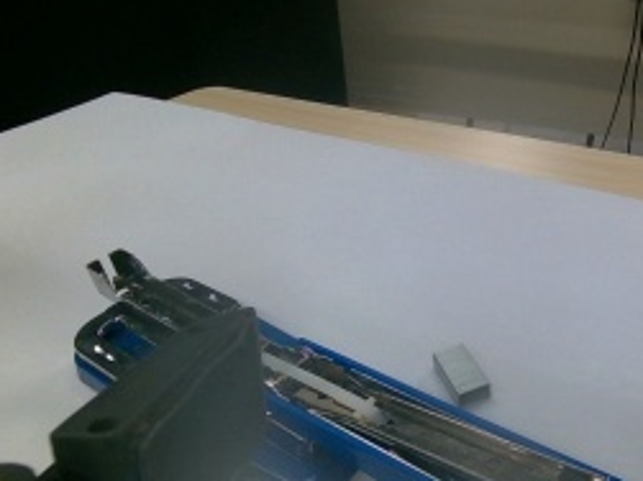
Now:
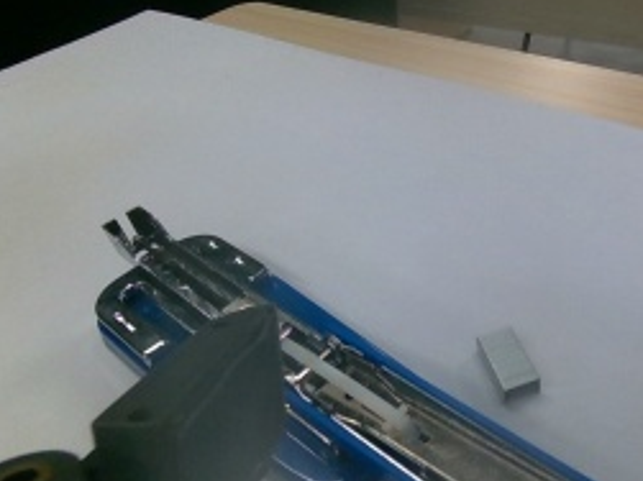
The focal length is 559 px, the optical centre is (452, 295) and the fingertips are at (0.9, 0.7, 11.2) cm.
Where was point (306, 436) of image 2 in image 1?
[282, 437]
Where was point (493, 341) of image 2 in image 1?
[447, 356]
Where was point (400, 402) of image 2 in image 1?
[369, 396]
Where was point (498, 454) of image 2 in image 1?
[456, 427]
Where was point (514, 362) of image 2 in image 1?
[467, 372]
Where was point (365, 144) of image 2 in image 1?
[326, 201]
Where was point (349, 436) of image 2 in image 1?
[327, 425]
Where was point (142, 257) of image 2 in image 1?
[123, 293]
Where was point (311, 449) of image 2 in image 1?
[286, 450]
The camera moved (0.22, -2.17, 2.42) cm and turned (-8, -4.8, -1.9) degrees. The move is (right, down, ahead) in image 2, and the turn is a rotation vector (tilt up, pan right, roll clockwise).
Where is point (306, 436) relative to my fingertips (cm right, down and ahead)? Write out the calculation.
Match in image 1: (282, 437)
Lens distortion: small
With the camera's turn undone = (282, 437) rotated by (8, 4.8, 1.9) degrees = (332, 349)
Parallax in y = 349 - 436 = -87 px
Pixels from centre = 349 - 295 = 54 px
Depth = (focal length · move down - pixels from centre · move ahead) / parallax = (559 · (-2.17) - 54 · 2.42) / (-87) = (-1213.03 - 130.68) / (-87) = -1343.71 / (-87) = 15.4 cm
Right of the camera = (x - centre x) · depth / focal length = (306 - 452) · 15.4 / 559 = -4.0 cm
Down from the camera = (y - centre y) · depth / focal length = (436 - 295) · 15.4 / 559 = 3.9 cm
From the fingertips = (right, down, depth) - fingertips = (-4.0, 3.9, 15.4) - (0.9, 0.7, 11.2) = (-4.9, 3.2, 4.2) cm
Would closing now pinch that exact spot? no
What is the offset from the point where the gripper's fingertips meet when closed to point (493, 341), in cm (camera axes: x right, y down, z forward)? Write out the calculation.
Match in image 1: (447, 356)
Lens distortion: small
With the camera's turn undone = (447, 356) rotated by (8, 4.8, 1.9) degrees = (493, 278)
Parallax in y = 278 - 341 = -63 px
Pixels from centre = 278 - 295 = -17 px
Depth = (focal length · move down - pixels from centre · move ahead) / parallax = (559 · (-2.17) - (-17) · 2.42) / (-63) = (-1213.03 - (-41.14)) / (-63) = -1171.89 / (-63) = 18.6 cm
Right of the camera = (x - centre x) · depth / focal length = (493 - 452) · 18.6 / 559 = 1.4 cm
Down from the camera = (y - centre y) · depth / focal length = (341 - 295) · 18.6 / 559 = 1.5 cm
From the fingertips = (right, down, depth) - fingertips = (1.4, 1.5, 18.6) - (0.9, 0.7, 11.2) = (0.5, 0.8, 7.4) cm
Would closing now pinch that exact spot? no
